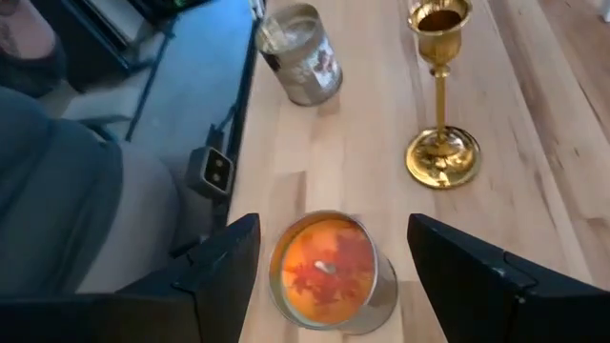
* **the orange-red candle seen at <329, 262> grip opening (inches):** 2.6
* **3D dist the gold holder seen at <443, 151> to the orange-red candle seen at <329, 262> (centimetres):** 15.2
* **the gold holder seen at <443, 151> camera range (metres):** 0.282
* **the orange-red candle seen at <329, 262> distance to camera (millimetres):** 214
